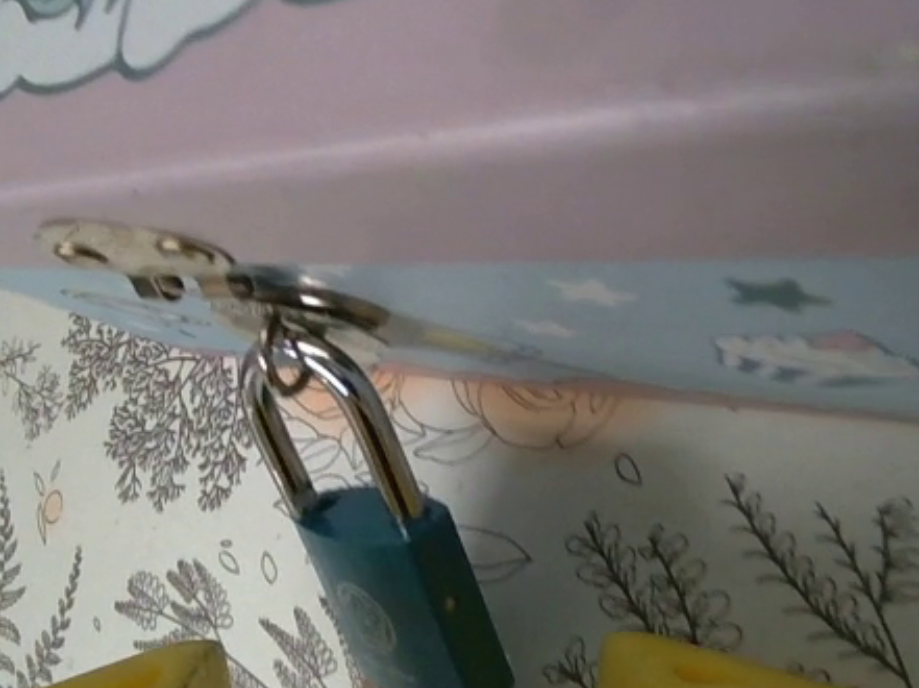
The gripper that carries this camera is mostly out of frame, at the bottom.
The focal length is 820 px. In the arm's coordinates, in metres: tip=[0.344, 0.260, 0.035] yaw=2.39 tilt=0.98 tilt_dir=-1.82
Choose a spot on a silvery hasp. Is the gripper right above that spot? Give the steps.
Silvery hasp: at (159, 255)
Spot straight below the gripper: (426, 674)
Gap right in the image ≈ 0.005 m (measured parallel to the ground, though from here the point appears left of the landing spot)
Gap up in the image ≈ 0.035 m
Image right, in the arm's axes = (cos(yaw), sin(yaw)) = (cos(2.39), sin(2.39)) = (-0.731, 0.683)
Image up, in the arm's axes = (-sin(yaw), cos(yaw)) = (-0.683, -0.731)
Move = gap right · image right + gap up · image up = 0.005 · (-0.731, 0.683) + 0.035 · (-0.683, -0.731) = (-0.028, -0.022) m
Target = tip + move = (0.344, 0.260) + (-0.028, -0.022) = (0.316, 0.238) m
Length of the move = √((-0.028)² + (-0.022)²) = 0.036 m
Lined up (within 0.02 m)? 0.036 ≥ 0.02, so no
